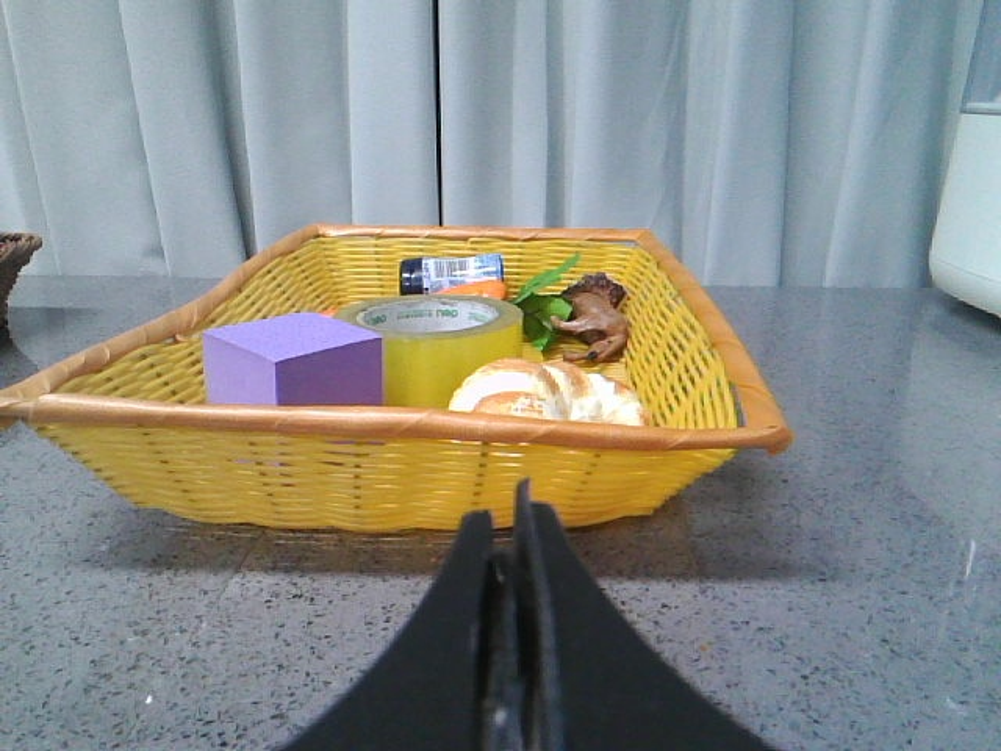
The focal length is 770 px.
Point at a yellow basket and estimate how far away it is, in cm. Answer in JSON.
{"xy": [122, 406], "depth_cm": 27.0}
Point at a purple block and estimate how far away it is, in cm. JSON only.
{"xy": [297, 359], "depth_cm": 32.7}
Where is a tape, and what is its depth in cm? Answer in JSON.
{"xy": [440, 337], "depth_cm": 39.7}
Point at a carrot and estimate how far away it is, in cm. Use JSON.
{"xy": [498, 285], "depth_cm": 54.2}
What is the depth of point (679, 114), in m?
0.73
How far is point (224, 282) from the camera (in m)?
0.50
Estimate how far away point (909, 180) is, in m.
0.72
